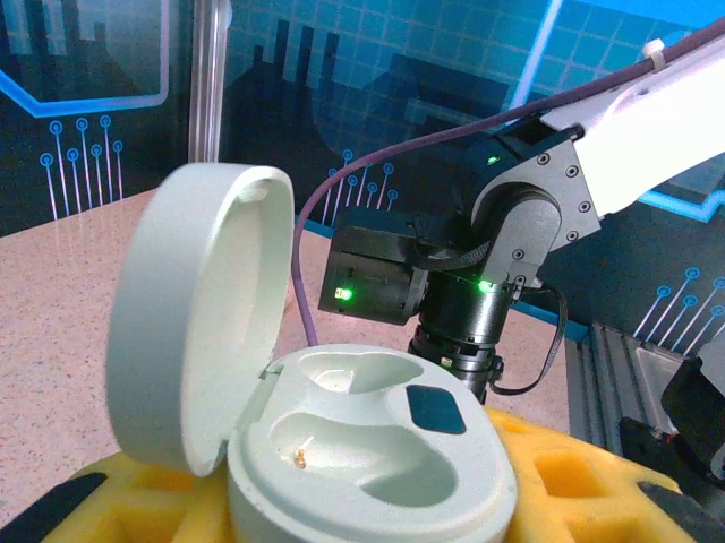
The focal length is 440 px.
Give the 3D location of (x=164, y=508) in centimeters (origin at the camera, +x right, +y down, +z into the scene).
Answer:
(-2.7, 3.3, 6.0)

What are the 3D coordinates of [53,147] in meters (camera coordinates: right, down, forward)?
(-0.400, -0.160, 0.565)

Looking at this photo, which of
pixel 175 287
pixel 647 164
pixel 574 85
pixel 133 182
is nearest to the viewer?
pixel 175 287

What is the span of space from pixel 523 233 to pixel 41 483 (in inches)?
14.28

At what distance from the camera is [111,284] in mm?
511

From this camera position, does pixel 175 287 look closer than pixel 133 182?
Yes

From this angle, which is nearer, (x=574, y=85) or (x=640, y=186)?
(x=640, y=186)

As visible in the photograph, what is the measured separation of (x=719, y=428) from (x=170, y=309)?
42.1 centimetres

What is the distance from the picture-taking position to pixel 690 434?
0.356 m

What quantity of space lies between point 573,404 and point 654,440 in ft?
0.286

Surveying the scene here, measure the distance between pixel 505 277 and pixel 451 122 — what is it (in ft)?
1.515

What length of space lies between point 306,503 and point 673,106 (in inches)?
10.02

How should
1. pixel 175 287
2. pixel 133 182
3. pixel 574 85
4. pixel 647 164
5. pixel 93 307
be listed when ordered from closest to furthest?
pixel 175 287, pixel 647 164, pixel 93 307, pixel 574 85, pixel 133 182

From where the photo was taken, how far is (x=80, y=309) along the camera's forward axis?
1.525 ft

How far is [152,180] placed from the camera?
29.36 inches

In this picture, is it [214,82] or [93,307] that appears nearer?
[93,307]

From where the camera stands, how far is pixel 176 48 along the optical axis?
0.686m

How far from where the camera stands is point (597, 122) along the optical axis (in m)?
0.221

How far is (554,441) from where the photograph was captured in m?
0.076

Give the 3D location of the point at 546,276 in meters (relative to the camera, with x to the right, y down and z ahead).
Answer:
(0.285, 0.009, 0.680)

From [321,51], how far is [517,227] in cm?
56.6

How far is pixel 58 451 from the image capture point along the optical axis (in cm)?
32.9

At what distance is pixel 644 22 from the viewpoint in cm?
52.5
